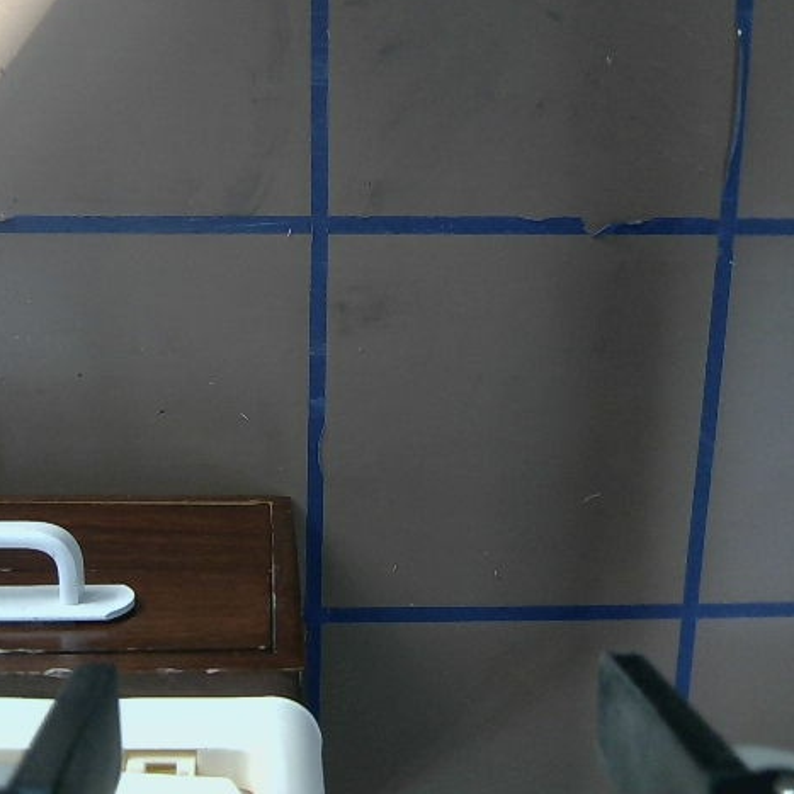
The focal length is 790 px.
The gripper must shift which way to line up with the white bar handle, left or right?
Left.
Compute the distance along the gripper's forward axis from the finger tips to the white bar handle. Report lengths in millimetres.
Approx. 162 millimetres.
